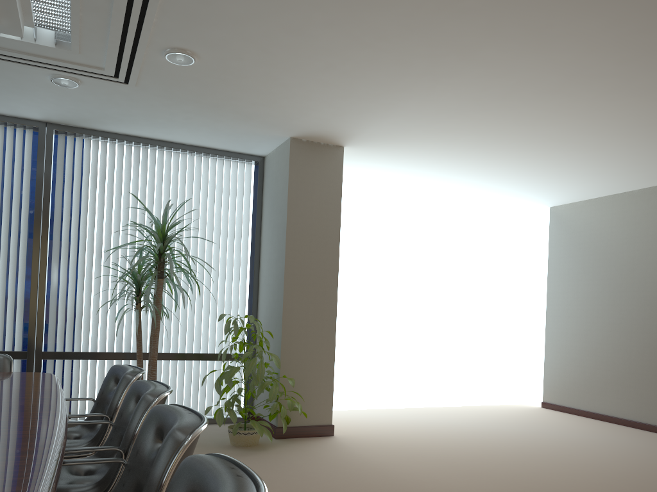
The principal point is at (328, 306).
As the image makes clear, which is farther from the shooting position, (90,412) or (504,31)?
(90,412)

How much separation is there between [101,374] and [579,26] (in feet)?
17.0

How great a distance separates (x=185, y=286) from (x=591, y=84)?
4310mm

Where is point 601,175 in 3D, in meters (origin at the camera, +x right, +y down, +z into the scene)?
(3.20, -1.54, 6.64)

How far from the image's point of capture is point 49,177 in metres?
5.57

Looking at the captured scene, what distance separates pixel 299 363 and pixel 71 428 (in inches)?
95.9

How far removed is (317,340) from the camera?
19.2 ft

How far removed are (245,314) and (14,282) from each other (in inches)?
93.1

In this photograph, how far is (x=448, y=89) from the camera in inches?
171

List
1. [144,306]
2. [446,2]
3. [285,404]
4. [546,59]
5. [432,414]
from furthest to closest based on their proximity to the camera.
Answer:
[432,414] → [285,404] → [144,306] → [546,59] → [446,2]

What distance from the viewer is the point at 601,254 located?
7707 millimetres

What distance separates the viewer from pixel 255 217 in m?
6.47

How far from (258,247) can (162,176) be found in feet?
4.21

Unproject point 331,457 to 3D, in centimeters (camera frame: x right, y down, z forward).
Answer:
(3, 134, 501)

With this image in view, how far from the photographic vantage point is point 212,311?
6.36m

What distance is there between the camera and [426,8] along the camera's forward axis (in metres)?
3.23

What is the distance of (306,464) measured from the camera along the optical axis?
4743mm

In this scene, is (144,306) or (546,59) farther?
(144,306)

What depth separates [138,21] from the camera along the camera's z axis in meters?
3.50

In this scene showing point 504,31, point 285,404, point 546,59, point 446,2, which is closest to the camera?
point 446,2

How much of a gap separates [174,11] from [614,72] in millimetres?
2972

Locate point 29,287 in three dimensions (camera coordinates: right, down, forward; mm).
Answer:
(-2979, -181, 5643)

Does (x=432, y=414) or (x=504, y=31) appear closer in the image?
(x=504, y=31)
